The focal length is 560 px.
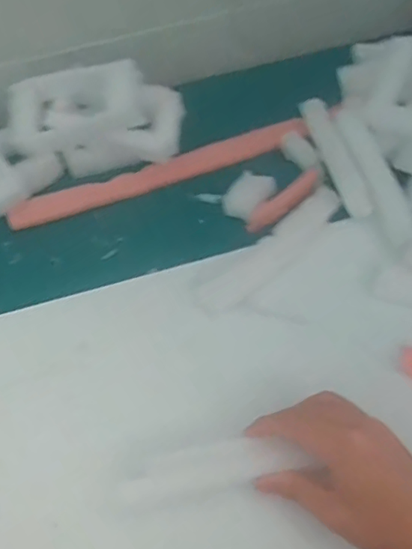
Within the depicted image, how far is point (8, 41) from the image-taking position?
2.301ft

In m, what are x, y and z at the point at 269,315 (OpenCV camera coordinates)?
(0.055, 0.037, 0.494)

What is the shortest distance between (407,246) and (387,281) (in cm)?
4.0

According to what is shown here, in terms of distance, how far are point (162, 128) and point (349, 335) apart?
0.279 meters

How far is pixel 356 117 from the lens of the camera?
1.925 feet

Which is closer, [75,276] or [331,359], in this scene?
[331,359]

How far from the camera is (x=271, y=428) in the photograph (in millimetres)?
391

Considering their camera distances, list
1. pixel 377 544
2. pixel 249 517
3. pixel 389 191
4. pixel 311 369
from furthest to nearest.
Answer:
pixel 389 191 > pixel 311 369 > pixel 249 517 > pixel 377 544

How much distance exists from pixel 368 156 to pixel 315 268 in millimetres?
130

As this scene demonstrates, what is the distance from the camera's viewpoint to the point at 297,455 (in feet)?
1.228

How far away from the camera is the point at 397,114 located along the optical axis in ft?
1.830

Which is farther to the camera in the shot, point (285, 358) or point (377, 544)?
point (285, 358)

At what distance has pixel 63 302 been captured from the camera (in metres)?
0.494

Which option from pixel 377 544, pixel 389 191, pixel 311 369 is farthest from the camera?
pixel 389 191

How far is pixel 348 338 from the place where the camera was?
19.05 inches

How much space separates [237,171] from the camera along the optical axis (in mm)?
604

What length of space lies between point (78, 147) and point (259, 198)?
19.9 cm

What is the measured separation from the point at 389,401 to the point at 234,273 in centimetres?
17.0

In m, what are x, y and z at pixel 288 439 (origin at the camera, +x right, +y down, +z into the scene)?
(0.057, 0.114, 0.381)

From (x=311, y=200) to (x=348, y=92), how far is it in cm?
15.9

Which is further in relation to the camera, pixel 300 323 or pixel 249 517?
pixel 300 323

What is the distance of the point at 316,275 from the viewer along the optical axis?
1.669 feet

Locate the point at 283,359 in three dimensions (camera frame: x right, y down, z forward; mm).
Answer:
(65, 72, 472)
